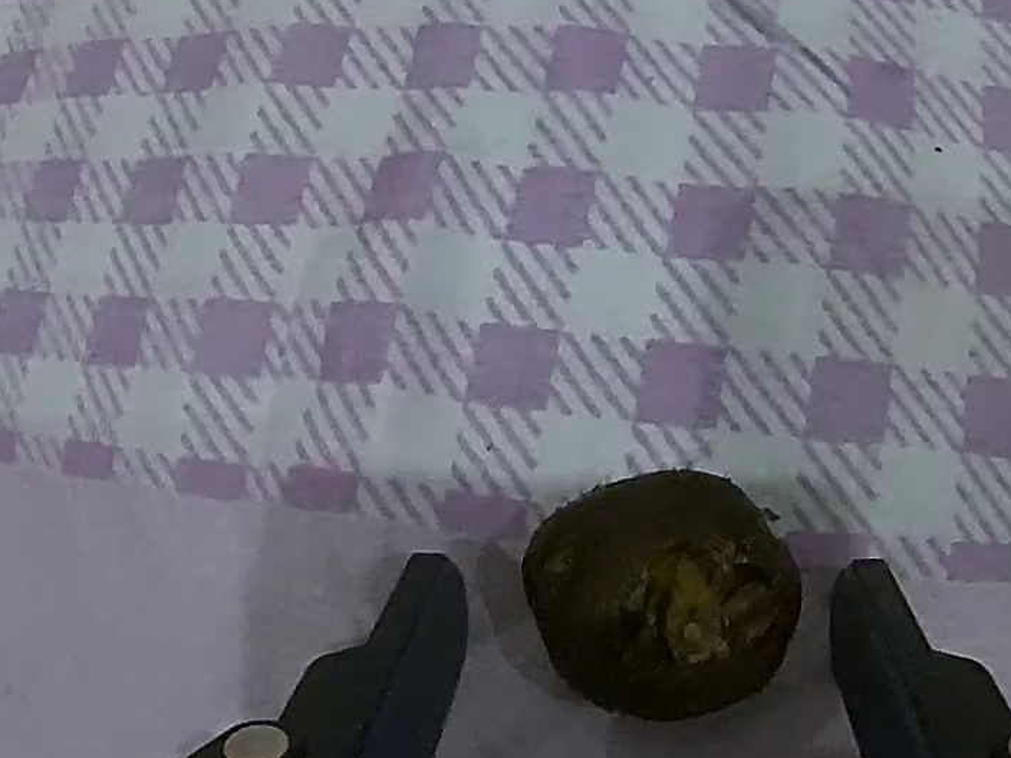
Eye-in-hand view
With col = 1 - int(2 * x / width), which index would the dark brown wrinkled fruit @ column 659, row 589 get, column 1 or column 0?
column 0
To get the dark brown wrinkled fruit @ column 659, row 589 out of the picture by the shortest sideways route, do I slide it left or right?
right
